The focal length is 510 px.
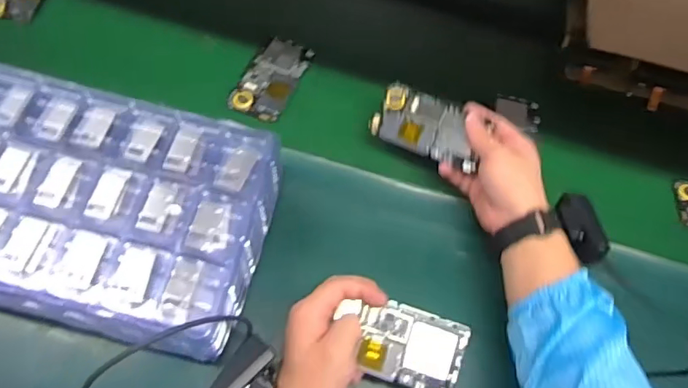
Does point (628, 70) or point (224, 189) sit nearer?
point (224, 189)

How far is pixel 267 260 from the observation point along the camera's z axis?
20.77 inches

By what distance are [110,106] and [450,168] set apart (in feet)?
1.159

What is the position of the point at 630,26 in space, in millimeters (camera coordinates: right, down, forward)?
(380, -222, 676)

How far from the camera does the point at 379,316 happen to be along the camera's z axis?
47.0cm

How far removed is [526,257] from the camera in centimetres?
47.2

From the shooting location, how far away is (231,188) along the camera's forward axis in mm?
477

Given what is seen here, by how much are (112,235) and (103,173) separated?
0.210 ft

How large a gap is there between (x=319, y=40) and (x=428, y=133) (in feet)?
0.930

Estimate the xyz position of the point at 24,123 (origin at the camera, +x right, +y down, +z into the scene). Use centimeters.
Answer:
(-30.4, -6.7, 48.5)

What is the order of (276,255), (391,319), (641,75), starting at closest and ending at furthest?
(391,319) → (276,255) → (641,75)

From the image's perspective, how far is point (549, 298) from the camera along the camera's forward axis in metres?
0.452

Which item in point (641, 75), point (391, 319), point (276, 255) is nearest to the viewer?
point (391, 319)

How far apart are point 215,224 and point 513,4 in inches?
26.54

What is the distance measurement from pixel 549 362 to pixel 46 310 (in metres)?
0.423

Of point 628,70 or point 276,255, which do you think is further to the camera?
point 628,70

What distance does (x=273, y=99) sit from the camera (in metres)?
0.620

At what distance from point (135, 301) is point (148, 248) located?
0.046 metres

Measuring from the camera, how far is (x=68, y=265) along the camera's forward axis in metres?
0.436

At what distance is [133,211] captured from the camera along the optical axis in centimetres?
45.8

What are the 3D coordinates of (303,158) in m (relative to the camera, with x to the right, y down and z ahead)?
(-0.043, -0.038, 0.542)

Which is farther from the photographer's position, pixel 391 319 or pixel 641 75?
pixel 641 75

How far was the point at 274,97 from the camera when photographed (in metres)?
0.620
